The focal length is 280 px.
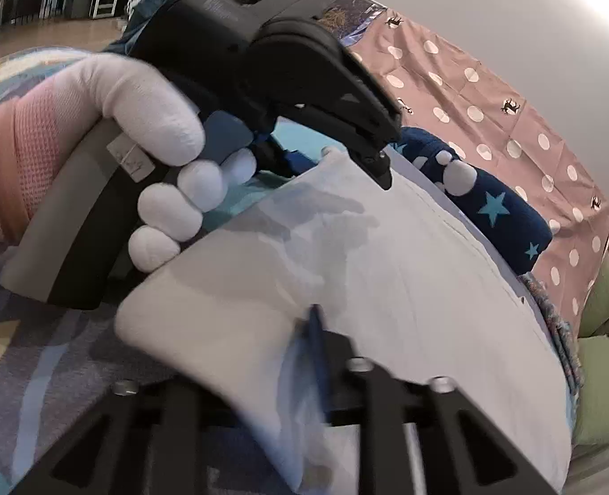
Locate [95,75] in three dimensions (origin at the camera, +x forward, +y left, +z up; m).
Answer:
(0.057, 0.067, 0.057)

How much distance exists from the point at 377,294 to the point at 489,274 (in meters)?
0.166

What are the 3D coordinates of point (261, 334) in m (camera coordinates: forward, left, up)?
(0.093, 0.015, -0.031)

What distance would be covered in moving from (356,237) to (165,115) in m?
0.125

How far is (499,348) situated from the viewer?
18.2 centimetres

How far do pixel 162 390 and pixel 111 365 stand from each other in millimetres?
35

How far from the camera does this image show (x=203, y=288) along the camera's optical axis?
0.311 ft

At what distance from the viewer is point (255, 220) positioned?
13.2 centimetres

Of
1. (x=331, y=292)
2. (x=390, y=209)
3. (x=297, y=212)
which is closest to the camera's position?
(x=331, y=292)

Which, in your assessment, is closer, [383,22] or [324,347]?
[324,347]

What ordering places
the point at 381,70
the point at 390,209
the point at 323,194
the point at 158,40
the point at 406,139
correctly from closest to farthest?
the point at 158,40 < the point at 323,194 < the point at 390,209 < the point at 406,139 < the point at 381,70

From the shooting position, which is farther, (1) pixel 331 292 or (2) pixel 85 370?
(1) pixel 331 292

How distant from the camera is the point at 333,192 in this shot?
0.592 feet

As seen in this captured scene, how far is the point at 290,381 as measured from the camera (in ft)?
0.286

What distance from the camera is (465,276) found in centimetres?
19.9

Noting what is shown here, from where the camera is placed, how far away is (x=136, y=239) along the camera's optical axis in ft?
0.296

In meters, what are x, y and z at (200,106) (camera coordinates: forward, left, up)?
(0.088, 0.038, 0.053)

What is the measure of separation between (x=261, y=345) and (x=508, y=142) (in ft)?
3.649

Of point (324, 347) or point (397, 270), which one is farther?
point (397, 270)

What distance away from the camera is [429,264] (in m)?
0.183

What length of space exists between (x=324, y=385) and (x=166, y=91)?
10.4 centimetres

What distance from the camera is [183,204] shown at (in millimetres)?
96

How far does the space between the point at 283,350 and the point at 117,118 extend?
0.324 ft
